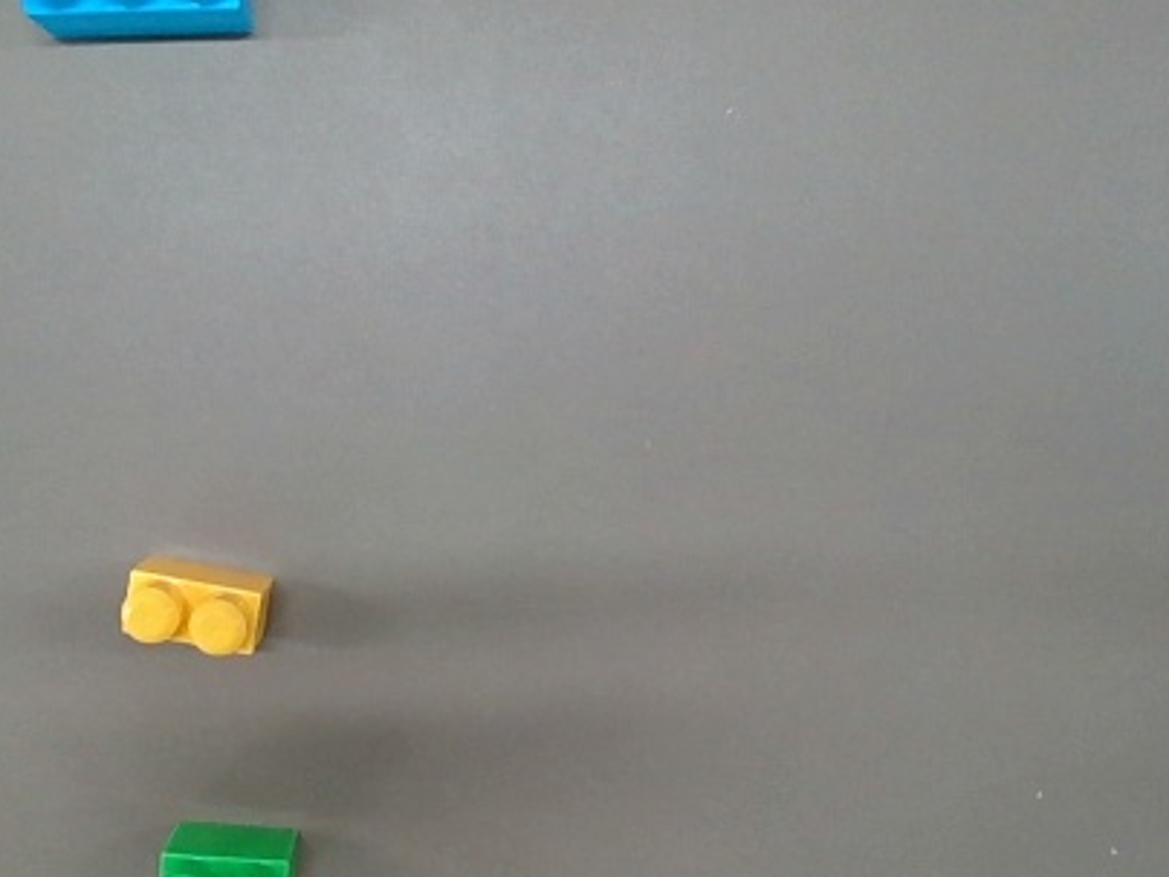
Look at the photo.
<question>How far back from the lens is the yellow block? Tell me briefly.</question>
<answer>Along the camera's viewing axis, the yellow block is 514 mm out.</answer>
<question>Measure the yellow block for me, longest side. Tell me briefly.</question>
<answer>The object referred to as the yellow block is roughly 63 mm long.</answer>
